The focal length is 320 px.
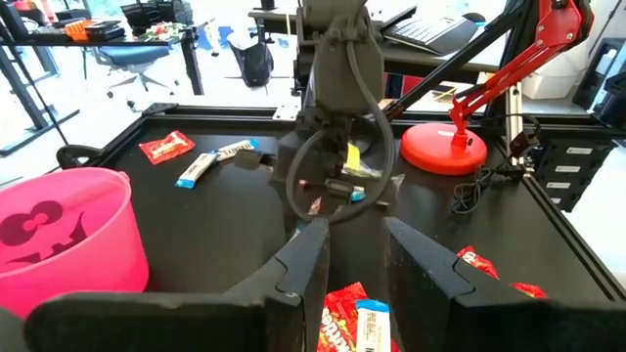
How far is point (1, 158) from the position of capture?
217.3 centimetres

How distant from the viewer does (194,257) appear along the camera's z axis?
0.390 meters

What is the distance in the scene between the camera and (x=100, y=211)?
0.368 meters

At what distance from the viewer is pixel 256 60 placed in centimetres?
297.5

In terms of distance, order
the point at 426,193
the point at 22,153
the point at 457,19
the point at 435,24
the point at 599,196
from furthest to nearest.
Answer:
the point at 22,153 > the point at 599,196 > the point at 457,19 > the point at 435,24 > the point at 426,193

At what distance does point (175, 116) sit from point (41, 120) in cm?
261.5

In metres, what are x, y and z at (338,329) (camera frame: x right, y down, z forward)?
(0.023, 0.147, 0.310)

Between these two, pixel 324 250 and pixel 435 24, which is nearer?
pixel 324 250

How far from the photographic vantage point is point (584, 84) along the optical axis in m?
2.777

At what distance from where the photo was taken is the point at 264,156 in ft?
1.171

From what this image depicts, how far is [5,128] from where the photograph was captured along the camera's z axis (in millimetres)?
2471

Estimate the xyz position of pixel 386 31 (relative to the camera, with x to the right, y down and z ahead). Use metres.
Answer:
(0.211, -0.437, 0.935)

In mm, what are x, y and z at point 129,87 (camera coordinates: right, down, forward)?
(-1891, -931, 3190)

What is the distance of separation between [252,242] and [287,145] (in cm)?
15.9

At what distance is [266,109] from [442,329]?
0.685m

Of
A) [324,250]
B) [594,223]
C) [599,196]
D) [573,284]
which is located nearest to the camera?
[324,250]

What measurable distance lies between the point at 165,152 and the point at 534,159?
2.400 feet

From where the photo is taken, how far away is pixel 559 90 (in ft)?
9.480

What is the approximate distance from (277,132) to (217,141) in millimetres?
119

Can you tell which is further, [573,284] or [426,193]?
[426,193]

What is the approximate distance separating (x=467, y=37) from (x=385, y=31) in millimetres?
281

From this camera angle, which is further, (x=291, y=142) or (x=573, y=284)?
(x=573, y=284)

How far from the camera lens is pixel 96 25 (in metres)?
1.716
